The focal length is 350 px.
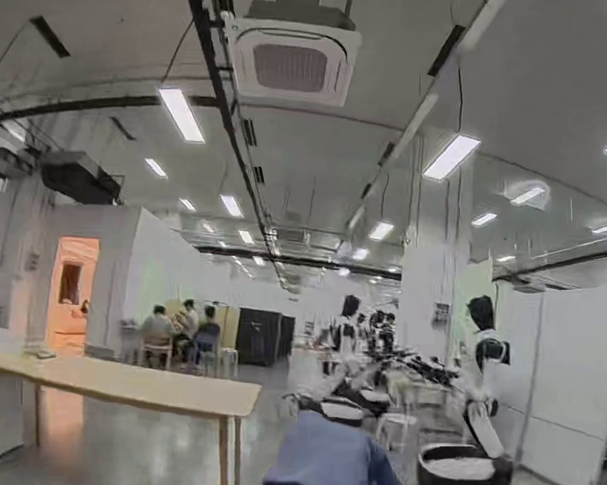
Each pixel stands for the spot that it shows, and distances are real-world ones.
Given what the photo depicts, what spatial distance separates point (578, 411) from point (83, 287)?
8.136 metres

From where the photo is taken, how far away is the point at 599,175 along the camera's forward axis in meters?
5.535

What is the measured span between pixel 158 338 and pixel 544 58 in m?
7.502

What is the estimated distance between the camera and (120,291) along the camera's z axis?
6.164 m

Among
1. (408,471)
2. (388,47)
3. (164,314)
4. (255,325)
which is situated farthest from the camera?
(255,325)

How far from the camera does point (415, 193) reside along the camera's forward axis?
6.282m

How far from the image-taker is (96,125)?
6.952 m

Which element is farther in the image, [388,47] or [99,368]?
[388,47]

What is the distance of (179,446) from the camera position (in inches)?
103.40

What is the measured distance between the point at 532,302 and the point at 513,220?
5644mm

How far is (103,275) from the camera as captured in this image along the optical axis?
626.8 centimetres

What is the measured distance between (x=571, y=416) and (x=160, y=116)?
27.505ft

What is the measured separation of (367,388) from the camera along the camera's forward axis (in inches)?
174.80

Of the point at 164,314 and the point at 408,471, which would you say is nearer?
the point at 408,471

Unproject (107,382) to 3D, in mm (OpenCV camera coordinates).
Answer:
(-1058, 677, 1557)

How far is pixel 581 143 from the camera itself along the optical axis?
497.3 cm

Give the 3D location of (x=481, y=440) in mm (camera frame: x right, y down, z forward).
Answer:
(1281, 1372, 1973)

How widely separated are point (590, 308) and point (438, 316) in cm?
339.6

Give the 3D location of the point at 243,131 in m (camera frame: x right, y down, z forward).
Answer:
(-1.317, -2.480, 7.457)

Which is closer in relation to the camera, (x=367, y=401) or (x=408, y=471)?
(x=408, y=471)

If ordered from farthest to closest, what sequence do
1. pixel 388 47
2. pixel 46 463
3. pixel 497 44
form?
pixel 388 47, pixel 497 44, pixel 46 463

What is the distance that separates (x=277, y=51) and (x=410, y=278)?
4.375 meters

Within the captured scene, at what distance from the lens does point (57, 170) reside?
5.336 metres
